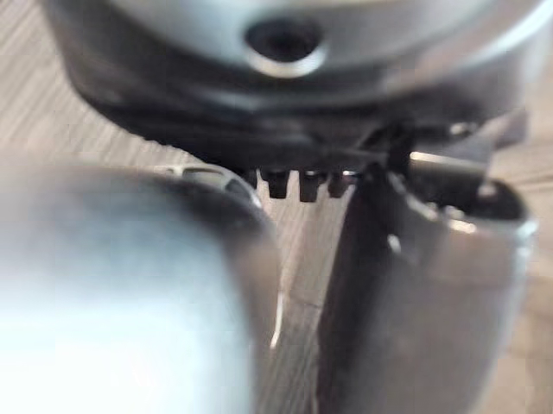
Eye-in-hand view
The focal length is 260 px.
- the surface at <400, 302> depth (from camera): 5.4cm
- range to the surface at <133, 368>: 3.9cm
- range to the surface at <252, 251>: 7.4cm
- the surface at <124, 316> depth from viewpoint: 4.8cm
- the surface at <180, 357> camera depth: 4.4cm
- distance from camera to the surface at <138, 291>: 5.2cm
